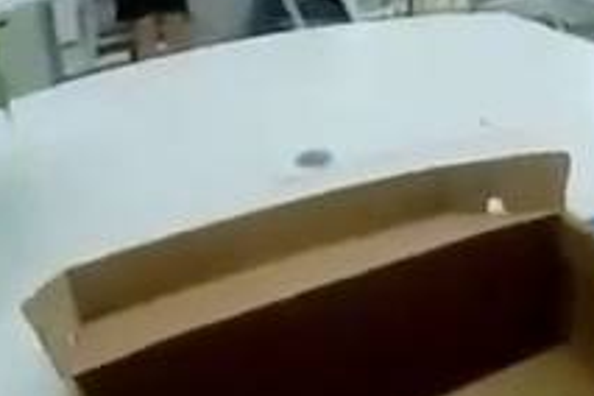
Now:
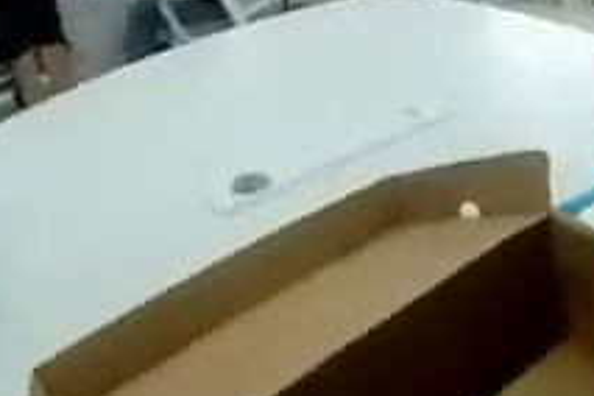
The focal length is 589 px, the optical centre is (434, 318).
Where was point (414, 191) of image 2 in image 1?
[453, 181]
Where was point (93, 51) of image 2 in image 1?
[213, 27]
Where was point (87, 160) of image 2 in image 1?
[175, 116]
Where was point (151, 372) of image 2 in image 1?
[173, 295]
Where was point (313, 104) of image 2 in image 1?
[394, 101]
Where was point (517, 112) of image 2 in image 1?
[586, 139]
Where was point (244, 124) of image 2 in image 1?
[324, 108]
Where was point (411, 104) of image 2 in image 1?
[485, 115]
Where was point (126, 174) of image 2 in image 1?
[206, 133]
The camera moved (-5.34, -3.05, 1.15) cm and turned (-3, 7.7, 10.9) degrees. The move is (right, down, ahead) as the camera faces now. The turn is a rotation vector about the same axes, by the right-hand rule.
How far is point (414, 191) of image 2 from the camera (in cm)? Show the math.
Same point in image 1: (453, 181)
Lens distortion: small
Without the rotation = (453, 181) rotated by (3, -7.7, -10.9) degrees = (344, 153)
Disparity in x = 344 - 414 = -70 px
Pixels from centre = 344 - 434 = -90 px
Depth = (focal length × move right - pixels from centre × move ahead) / disparity = (589 × (-5.34) - (-90) × 1.15) / (-70) = (-3145.26 - (-103.5)) / (-70) = -3041.76 / (-70) = 43.5 cm
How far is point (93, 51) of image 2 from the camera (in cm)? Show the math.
Same point in image 1: (213, 27)
Lens distortion: too large to triangulate
Depth ≈ 234.6 cm
